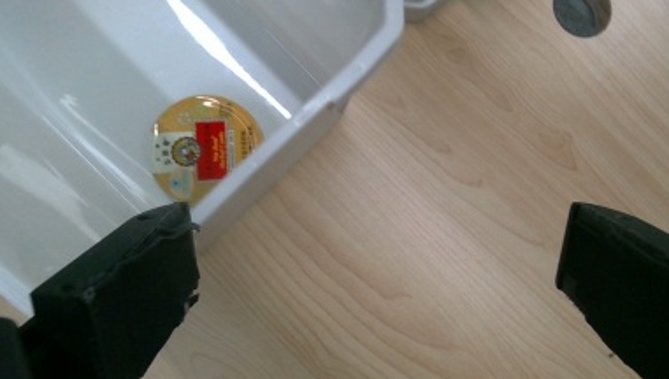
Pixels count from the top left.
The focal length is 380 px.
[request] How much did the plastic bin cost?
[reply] I can't tell the bin's price from the photo.
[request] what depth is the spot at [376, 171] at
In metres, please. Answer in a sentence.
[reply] The z-distance from the camera to the spot at [376, 171] is 0.268 m.
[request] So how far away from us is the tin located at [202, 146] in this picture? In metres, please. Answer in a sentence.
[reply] The distance between the lens and the tin located at [202, 146] is 0.238 m.
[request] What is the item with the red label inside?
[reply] A light grey plastic bin
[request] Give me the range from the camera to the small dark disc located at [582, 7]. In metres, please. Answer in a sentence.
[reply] The small dark disc located at [582, 7] lies at roughly 0.294 m from the camera.
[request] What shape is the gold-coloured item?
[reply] Round
